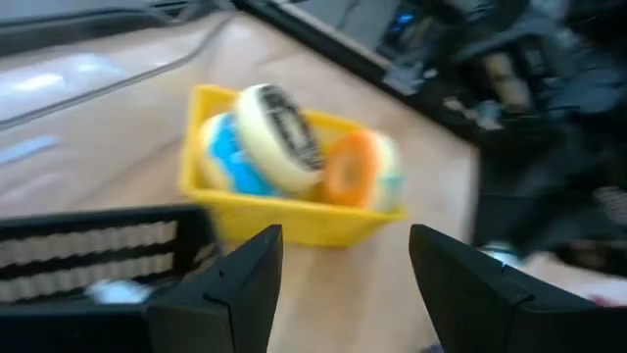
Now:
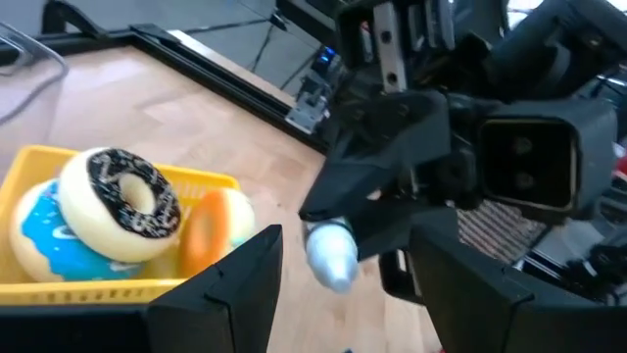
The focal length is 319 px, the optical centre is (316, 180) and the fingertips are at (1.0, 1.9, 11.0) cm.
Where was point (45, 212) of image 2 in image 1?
[228, 137]
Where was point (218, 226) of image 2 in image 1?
[364, 163]
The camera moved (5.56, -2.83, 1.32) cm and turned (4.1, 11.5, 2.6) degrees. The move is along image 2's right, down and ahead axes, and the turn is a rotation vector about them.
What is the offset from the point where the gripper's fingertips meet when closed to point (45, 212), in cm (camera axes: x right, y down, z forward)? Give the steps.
In image 1: (228, 137)
Lens distortion: small
Corrected for the turn = (228, 137) rotated by (-4.1, -11.5, -2.6) degrees = (153, 163)
Disparity in x = 153 - 45 = 108 px
Pixels from centre = 153 - 316 = -163 px
Depth = (focal length * move right - pixels from centre * move ahead) / disparity = (319 * 5.56 - (-163) * 1.32) / 108 = (1773.64 - (-215.16)) / 108 = 1988.8 / 108 = 18.4 cm
Right of the camera ≈ -15.9 cm
Down from the camera ≈ 1.8 cm
Offset = (right, down, depth) - fingertips = (-15.9, 1.8, 18.4) - (1.0, 1.9, 11.0) = (-16.9, -0.1, 7.4) cm
Between the fingers? no
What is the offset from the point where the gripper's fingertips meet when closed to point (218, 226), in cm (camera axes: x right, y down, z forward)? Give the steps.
In image 1: (364, 163)
Lens distortion: small
Corrected for the turn = (364, 163) rotated by (-4.1, -11.5, -2.6) degrees = (299, 185)
Disparity in x = 299 - 218 = 81 px
Pixels from centre = 299 - 316 = -17 px
Depth = (focal length * move right - pixels from centre * move ahead) / disparity = (319 * 5.56 - (-17) * 1.32) / 81 = (1773.64 - (-22.44)) / 81 = 1796.08 / 81 = 22.2 cm
Right of the camera = (x - centre x) * depth / focal length = (218 - 316) * 22.2 / 319 = -6.8 cm
Down from the camera = (y - centre y) * depth / focal length = (226 - 180) * 22.2 / 319 = 3.2 cm
Offset = (right, down, depth) - fingertips = (-6.8, 3.2, 22.2) - (1.0, 1.9, 11.0) = (-7.8, 1.3, 11.2) cm
Between the fingers? no
